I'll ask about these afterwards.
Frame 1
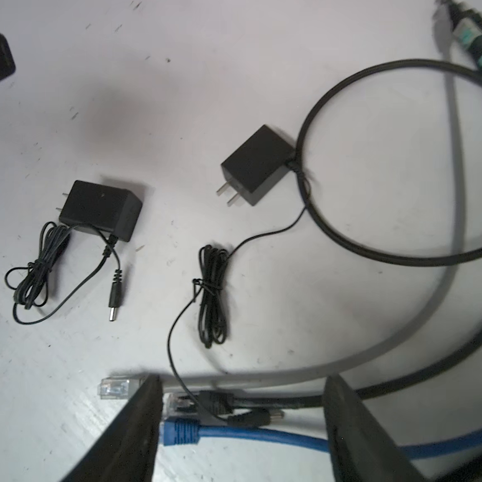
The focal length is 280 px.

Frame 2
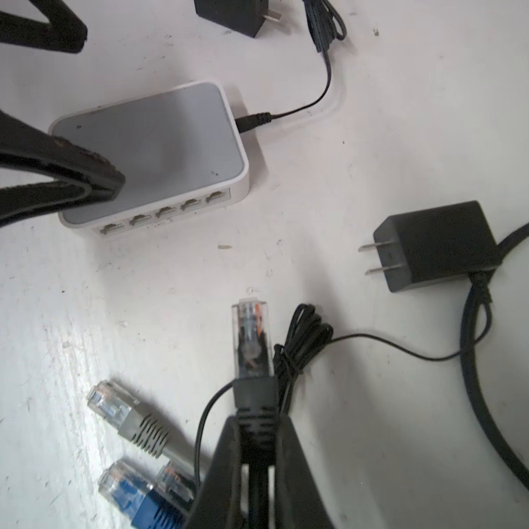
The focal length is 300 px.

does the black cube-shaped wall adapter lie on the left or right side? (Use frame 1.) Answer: left
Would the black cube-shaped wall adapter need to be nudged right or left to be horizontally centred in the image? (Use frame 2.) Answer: left
